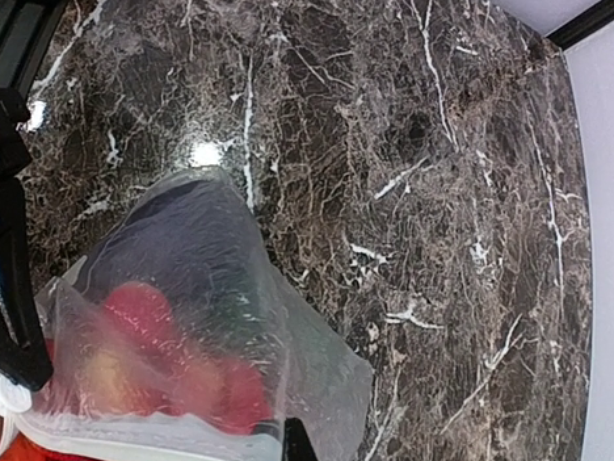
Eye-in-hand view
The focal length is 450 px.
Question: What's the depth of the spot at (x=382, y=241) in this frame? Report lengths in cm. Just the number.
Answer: 41.3

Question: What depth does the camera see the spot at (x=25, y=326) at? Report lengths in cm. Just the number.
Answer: 13.9

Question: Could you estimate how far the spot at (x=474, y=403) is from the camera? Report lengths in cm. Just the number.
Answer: 42.5

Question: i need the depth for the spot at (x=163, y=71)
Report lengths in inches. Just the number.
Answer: 14.0

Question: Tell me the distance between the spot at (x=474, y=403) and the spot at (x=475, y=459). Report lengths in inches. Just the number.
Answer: 2.5

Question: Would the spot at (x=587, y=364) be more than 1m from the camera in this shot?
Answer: Nope

